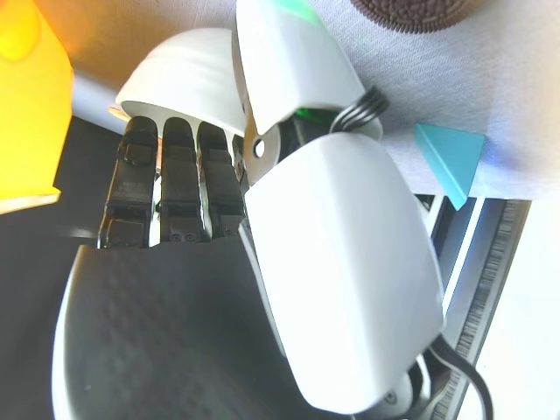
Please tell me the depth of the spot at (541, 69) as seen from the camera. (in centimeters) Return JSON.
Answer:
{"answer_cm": 9.8}
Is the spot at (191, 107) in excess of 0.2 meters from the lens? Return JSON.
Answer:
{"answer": false}
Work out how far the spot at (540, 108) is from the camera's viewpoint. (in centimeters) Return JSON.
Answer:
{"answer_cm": 11.7}
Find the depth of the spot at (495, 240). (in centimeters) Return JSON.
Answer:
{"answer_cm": 42.5}
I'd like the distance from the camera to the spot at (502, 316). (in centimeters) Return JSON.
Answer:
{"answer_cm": 40.2}
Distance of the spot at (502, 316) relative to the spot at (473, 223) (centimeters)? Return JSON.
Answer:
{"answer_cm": 15.4}
